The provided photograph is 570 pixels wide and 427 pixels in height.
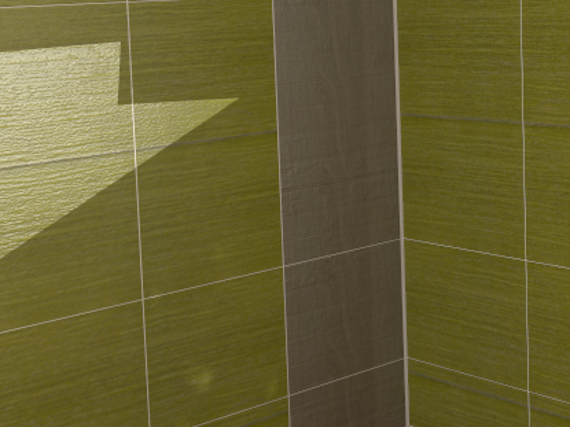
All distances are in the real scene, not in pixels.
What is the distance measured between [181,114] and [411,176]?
3.07 ft

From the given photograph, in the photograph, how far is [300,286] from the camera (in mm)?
3866

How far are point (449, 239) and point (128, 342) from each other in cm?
114

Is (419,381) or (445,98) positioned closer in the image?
(445,98)

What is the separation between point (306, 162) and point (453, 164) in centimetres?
48

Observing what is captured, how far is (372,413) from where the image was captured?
13.6 feet

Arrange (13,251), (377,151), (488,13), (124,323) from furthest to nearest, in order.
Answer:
(377,151), (488,13), (124,323), (13,251)

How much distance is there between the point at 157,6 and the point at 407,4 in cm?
96

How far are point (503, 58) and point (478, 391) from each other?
3.58ft

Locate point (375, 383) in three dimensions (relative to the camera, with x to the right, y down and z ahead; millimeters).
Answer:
(304, 567, 4138)

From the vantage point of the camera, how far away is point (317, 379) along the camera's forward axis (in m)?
3.96

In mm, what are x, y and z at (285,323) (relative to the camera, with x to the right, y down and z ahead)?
(0, 340, 3842)

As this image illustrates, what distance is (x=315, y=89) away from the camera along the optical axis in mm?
3813

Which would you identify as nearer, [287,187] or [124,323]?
[124,323]

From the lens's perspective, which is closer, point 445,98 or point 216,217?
point 216,217

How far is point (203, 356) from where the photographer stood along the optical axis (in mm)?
3650

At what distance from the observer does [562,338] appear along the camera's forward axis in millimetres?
3694

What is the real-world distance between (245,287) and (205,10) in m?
0.85

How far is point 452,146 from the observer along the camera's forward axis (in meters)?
3.91

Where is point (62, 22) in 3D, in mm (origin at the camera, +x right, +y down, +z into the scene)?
(-590, -506, 3206)

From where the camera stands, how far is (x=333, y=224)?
3929mm

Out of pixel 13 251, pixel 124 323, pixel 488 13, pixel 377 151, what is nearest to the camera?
pixel 13 251

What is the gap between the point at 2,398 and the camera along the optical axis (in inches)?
127
